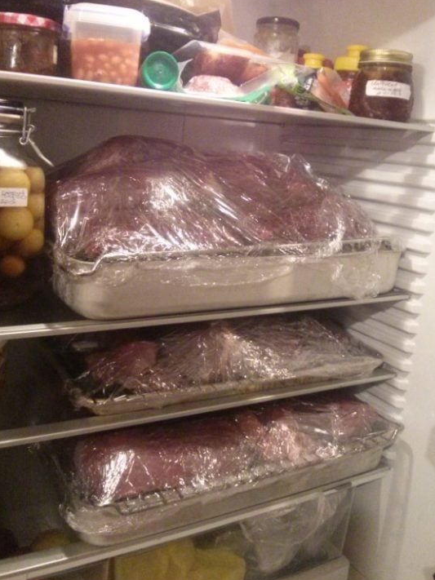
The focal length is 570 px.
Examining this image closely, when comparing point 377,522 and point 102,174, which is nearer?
point 102,174

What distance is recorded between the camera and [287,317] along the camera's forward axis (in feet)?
4.06

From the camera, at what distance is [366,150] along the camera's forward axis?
1.29 metres

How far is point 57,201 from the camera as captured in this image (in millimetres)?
927

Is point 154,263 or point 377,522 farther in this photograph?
point 377,522

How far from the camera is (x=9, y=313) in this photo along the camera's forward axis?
0.93m

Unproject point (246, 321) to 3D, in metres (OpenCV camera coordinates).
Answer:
(0.06, 0.06, 1.15)

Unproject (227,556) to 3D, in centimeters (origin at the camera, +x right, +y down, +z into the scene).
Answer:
(2, 54, 115)

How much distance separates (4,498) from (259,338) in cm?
67

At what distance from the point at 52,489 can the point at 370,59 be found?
3.34ft

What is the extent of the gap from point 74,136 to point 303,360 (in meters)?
0.67

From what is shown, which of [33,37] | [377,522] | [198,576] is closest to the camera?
[33,37]

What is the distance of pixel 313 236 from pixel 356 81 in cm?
32

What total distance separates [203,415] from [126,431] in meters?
0.18

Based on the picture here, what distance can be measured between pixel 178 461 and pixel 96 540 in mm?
182

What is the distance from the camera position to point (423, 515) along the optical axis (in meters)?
1.23

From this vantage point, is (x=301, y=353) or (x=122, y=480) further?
(x=301, y=353)

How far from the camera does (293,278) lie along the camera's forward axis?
40.0 inches

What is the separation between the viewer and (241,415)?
1.13 metres

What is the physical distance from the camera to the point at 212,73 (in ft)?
3.19

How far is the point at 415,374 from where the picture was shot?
123 cm

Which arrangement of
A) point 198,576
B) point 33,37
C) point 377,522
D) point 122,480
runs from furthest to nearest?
point 377,522 → point 198,576 → point 122,480 → point 33,37

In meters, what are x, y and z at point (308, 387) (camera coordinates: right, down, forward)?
(0.18, 0.19, 1.13)
